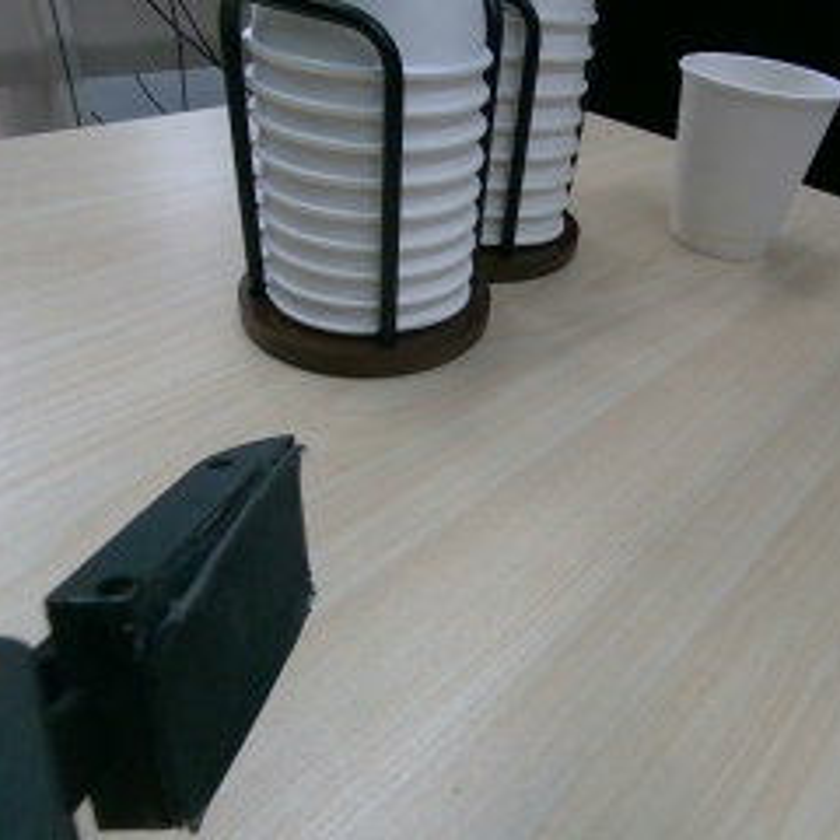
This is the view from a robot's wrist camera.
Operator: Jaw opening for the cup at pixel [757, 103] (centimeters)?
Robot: That'd be about 7.1 cm.
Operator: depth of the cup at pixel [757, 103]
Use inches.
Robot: Looks like 14.5 in.
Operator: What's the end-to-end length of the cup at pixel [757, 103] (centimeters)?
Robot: Approximately 11.0 cm.
